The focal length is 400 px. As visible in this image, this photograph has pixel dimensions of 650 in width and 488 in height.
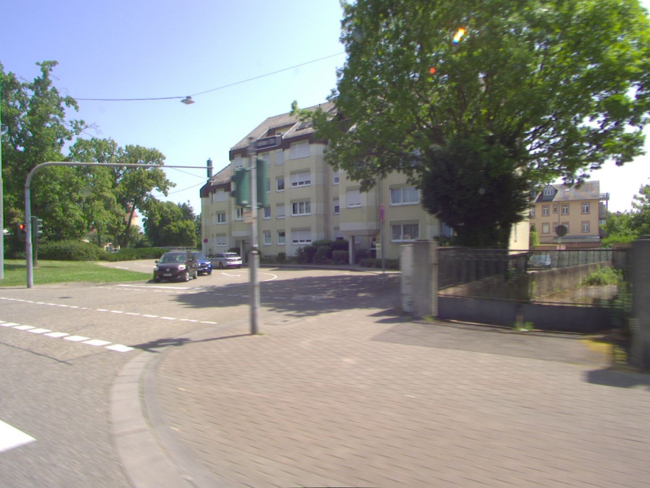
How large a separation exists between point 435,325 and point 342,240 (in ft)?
91.7

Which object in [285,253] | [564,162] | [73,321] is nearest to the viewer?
[73,321]

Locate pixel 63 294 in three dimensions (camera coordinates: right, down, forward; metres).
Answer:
(-9.85, 1.84, 15.18)

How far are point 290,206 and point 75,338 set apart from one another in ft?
109

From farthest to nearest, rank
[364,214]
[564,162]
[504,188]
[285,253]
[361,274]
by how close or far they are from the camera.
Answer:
[285,253] → [364,214] → [361,274] → [564,162] → [504,188]

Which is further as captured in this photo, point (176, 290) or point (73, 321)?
point (176, 290)

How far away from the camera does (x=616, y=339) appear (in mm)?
6171

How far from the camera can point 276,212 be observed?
42.7 metres

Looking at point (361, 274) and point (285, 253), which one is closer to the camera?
point (361, 274)

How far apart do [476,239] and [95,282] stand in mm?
18120

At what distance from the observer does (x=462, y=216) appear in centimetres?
1411

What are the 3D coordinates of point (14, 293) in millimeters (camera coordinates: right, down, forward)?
(-12208, 1853, 15892)

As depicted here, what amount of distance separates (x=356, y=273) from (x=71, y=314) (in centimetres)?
1687

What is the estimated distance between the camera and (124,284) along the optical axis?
20.4 meters

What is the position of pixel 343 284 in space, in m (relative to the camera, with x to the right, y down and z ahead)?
(0.81, 1.72, 17.56)

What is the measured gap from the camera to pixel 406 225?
30571 mm

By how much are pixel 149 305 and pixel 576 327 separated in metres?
10.6

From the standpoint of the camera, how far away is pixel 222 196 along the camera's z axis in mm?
50553

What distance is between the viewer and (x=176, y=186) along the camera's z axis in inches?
3020

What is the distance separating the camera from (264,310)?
33.8ft

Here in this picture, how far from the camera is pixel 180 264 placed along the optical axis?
21.7 m

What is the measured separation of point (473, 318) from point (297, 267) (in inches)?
1015

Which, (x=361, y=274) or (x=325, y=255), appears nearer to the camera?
(x=361, y=274)
